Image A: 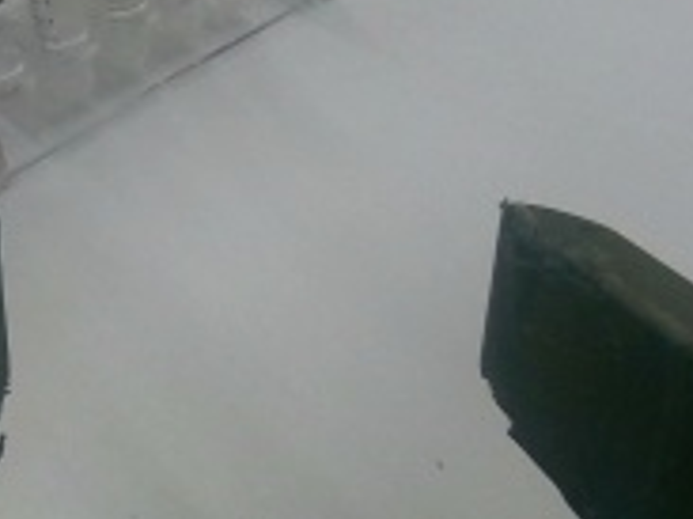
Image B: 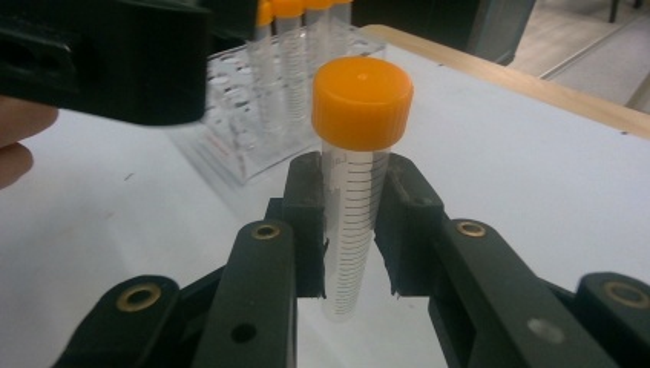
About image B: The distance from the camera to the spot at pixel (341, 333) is 17.9cm.
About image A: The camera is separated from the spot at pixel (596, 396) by 8.9cm.
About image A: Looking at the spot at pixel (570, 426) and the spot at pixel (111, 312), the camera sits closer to the spot at pixel (570, 426).
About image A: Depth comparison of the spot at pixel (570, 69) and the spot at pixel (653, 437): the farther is the spot at pixel (570, 69).
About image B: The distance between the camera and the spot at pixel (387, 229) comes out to 8.2cm.
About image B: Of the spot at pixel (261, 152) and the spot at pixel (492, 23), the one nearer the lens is the spot at pixel (261, 152).
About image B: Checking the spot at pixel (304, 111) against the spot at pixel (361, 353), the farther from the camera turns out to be the spot at pixel (304, 111).
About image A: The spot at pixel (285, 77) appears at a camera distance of 28.4cm.
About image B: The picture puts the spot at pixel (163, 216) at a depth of 23.8cm.
